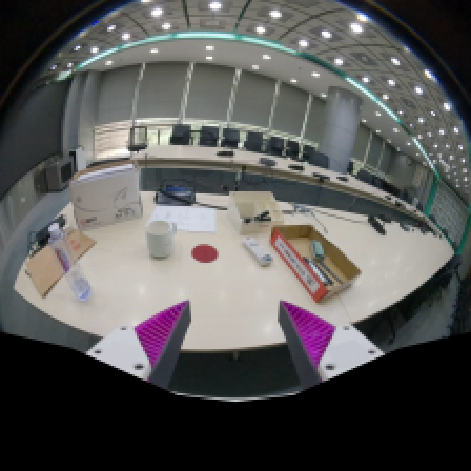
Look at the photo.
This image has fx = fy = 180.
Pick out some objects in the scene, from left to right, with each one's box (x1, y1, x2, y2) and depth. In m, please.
white cardboard box: [69, 162, 143, 231]; 0.587 m
black office chair: [128, 126, 147, 151]; 3.940 m
white mug: [145, 221, 177, 259]; 0.515 m
white paper sheet: [147, 206, 217, 233]; 0.781 m
black office chair: [170, 124, 191, 145]; 4.013 m
red round coaster: [191, 244, 219, 263]; 0.628 m
black office chair: [200, 126, 219, 147]; 4.126 m
black office chair: [221, 128, 240, 149]; 4.808 m
beige storage bin: [227, 191, 284, 236]; 0.804 m
white remote control: [244, 238, 273, 267]; 0.631 m
black office chair: [244, 132, 263, 151]; 4.915 m
black office chair: [267, 137, 284, 156]; 5.288 m
red cardboard box: [271, 225, 362, 303]; 0.771 m
black office chair: [286, 141, 303, 160]; 5.660 m
black office chair: [303, 145, 330, 168]; 3.349 m
black office chair: [355, 168, 372, 185]; 3.292 m

